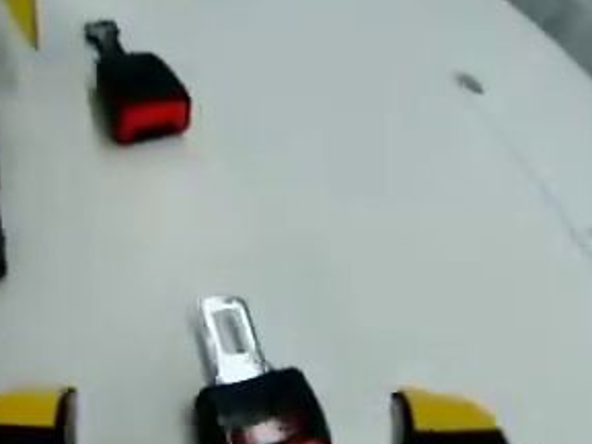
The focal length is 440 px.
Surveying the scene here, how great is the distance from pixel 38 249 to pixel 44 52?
0.618 ft

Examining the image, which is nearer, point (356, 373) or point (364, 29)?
point (356, 373)

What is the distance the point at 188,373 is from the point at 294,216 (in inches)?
4.50

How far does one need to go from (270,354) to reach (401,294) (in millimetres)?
91

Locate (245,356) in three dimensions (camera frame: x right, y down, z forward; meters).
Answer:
(-0.022, 0.063, 0.194)

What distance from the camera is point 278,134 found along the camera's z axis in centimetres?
30.1

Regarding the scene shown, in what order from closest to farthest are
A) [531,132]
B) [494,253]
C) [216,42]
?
[494,253] < [216,42] < [531,132]

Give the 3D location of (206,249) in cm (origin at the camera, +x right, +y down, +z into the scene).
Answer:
(-4.7, 1.5, 22.7)

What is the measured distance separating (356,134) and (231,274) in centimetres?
16.4

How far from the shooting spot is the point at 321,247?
9.98 inches

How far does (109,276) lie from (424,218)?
20.9 centimetres

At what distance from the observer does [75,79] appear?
0.27 m

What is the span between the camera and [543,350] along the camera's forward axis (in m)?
0.26

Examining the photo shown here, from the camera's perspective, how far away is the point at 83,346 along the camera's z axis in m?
0.17

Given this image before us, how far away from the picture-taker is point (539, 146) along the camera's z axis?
44.2 centimetres

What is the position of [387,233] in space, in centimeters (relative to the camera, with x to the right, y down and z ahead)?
(5.9, 0.7, 27.7)

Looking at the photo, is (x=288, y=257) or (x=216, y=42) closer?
(x=288, y=257)

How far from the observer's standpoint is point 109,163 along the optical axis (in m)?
0.24

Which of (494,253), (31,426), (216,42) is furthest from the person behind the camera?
(216,42)

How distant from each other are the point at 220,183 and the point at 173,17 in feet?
0.69

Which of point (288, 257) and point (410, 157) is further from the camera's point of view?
point (410, 157)

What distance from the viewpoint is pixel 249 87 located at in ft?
1.07

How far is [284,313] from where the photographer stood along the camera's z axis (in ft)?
0.72
